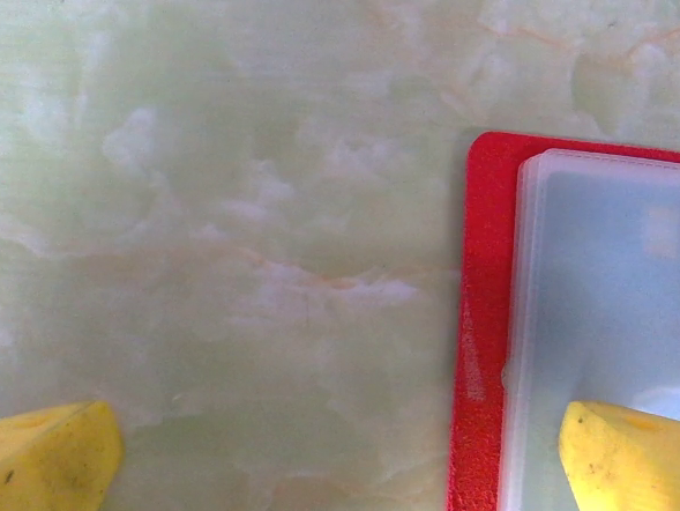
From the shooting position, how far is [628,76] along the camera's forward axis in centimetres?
11.5

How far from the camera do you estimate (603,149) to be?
11.0cm

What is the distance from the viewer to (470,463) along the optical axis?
3.92 inches

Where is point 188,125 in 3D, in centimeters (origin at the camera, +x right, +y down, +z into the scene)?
(-3.4, -2.9, 10.1)

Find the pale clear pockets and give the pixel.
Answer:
(605, 324)

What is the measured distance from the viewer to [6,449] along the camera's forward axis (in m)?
0.066

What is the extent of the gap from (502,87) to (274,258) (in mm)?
69

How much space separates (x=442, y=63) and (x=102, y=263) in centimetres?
9.1

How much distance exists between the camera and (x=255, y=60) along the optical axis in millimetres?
104

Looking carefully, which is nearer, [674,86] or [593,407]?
[593,407]

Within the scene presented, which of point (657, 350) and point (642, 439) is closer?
point (642, 439)

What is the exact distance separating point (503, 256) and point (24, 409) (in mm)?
108

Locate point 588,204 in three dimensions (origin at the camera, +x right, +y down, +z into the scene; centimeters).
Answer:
(5.8, -1.2, 10.6)

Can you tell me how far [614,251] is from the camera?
10.6cm

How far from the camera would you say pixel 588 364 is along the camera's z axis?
10.4cm

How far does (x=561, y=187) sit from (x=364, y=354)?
0.197 feet

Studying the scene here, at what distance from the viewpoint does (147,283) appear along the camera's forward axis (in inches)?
3.79

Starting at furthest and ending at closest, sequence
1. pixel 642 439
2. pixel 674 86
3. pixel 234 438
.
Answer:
pixel 674 86 > pixel 234 438 > pixel 642 439
